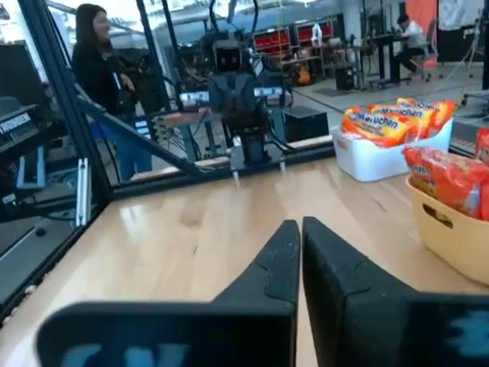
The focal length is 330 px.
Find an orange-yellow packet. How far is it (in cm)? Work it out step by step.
Position in the image: (378, 127)
Edge pixels: (342, 117), (404, 138)
Apparent size = √((404 − 342)² + (138 − 117)²) = 65 px
Actual size ≈ 12.1 cm
Depth = focal length × actual size ÷ apparent size = 330 × 12.1 ÷ 65 = 61.4 cm
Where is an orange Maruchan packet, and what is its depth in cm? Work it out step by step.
Position in the image: (454, 178)
Edge pixels: (447, 205), (463, 157)
Apparent size = √((463 − 447)² + (205 − 157)²) = 51 px
Actual size ≈ 4.8 cm
Depth = focal length × actual size ÷ apparent size = 330 × 4.8 ÷ 51 = 31.1 cm
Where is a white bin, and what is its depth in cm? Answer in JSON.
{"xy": [371, 163], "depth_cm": 57.8}
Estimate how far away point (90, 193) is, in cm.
70.1
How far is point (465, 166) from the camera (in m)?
0.300
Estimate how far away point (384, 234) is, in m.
0.434
